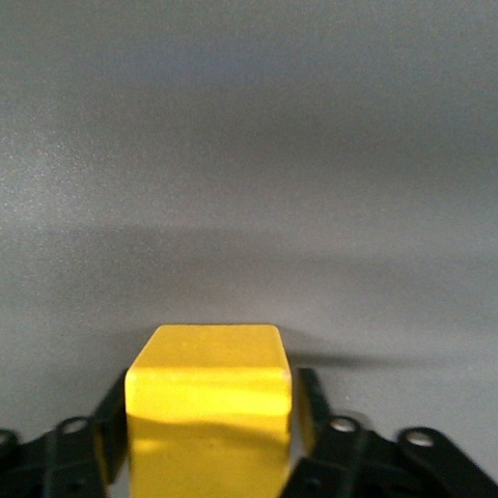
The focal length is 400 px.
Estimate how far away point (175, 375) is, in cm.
11.7
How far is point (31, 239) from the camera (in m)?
0.160
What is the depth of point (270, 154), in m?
0.157
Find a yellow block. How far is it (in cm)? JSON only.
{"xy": [208, 391], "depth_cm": 11.6}
